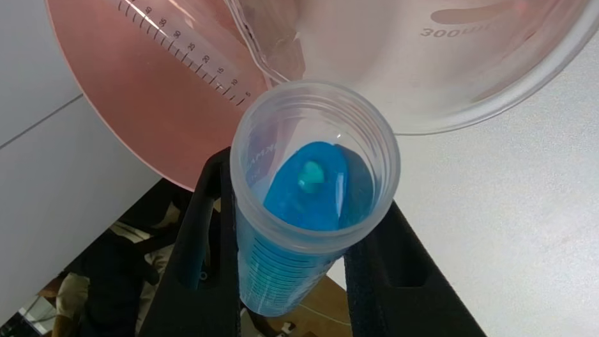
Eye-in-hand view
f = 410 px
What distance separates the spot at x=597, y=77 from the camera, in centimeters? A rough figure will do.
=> I'd say 18 centimeters.
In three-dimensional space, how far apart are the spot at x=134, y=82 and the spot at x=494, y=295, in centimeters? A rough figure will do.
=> roughly 28 centimeters
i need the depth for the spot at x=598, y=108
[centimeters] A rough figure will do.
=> It's 19 centimeters away.
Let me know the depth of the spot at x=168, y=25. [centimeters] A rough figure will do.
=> Approximately 21 centimeters.
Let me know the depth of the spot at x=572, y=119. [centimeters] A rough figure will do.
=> Around 19 centimeters.
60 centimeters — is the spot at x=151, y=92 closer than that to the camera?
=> Yes
